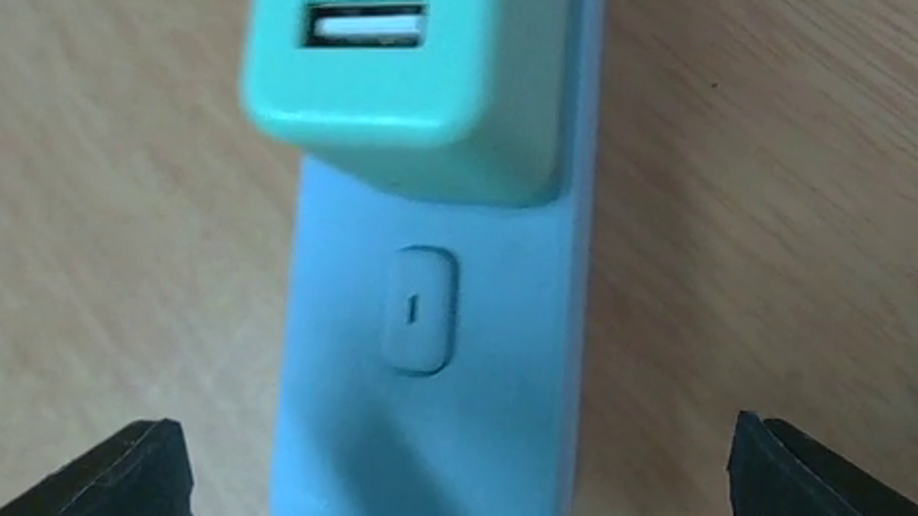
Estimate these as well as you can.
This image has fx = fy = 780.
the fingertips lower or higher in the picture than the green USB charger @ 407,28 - Lower.
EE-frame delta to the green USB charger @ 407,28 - 0.5 centimetres to the left, then 5.4 centimetres up, then 0.1 centimetres back.
